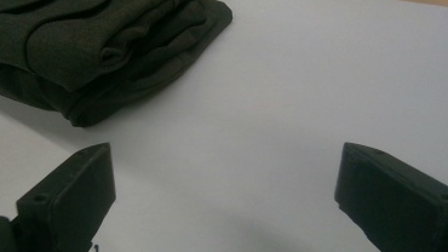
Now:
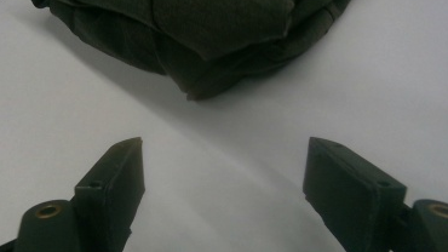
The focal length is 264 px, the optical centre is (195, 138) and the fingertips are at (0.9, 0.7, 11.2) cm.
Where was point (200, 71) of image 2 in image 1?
[72, 101]
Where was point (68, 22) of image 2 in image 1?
out of view
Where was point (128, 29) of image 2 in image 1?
[23, 77]
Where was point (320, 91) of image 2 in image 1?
[182, 114]
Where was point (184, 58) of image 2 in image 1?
[62, 93]
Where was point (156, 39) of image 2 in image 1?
[38, 81]
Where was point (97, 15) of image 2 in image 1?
out of view
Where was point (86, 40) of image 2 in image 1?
out of view
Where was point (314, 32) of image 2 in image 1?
[164, 72]
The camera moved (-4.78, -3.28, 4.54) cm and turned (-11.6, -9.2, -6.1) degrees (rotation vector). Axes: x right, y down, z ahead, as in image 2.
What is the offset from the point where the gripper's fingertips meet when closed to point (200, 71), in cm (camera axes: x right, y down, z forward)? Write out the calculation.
Same point in image 1: (72, 101)
Lens distortion: small
Corrected for the turn = (72, 101) rotated by (11.6, 9.2, 6.1) degrees = (123, 37)
Parallax in x = 123 - 200 = -77 px
Pixels from centre = 123 - 195 = -72 px
Depth = (focal length * move right - pixels from centre * move ahead) / parallax = (264 * (-4.78) - (-72) * 4.54) / (-77) = (-1261.92 - (-326.88)) / (-77) = -935.04 / (-77) = 12.1 cm
Right of the camera = (x - centre x) * depth / focal length = (200 - 195) * 12.1 / 264 = 0.2 cm
Down from the camera = (y - centre y) * depth / focal length = (71 - 138) * 12.1 / 264 = -3.1 cm
From the fingertips = (right, down, depth) - fingertips = (0.2, -3.1, 12.1) - (0.9, 0.7, 11.2) = (-0.7, -3.8, 0.9) cm
Is that point where the fingertips would close? no
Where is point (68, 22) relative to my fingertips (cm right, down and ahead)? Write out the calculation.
Same point in image 1: out of view, so can't triangulate
Depth ~ 18.4 cm
Right of the camera ~ -9.0 cm
Down from the camera ~ -8.2 cm
From the fingertips = (right, down, depth) - fingertips = (-9.0, -8.2, 18.4) - (0.9, 0.7, 11.2) = (-9.9, -8.9, 7.2) cm
Is that point where the fingertips would close? no
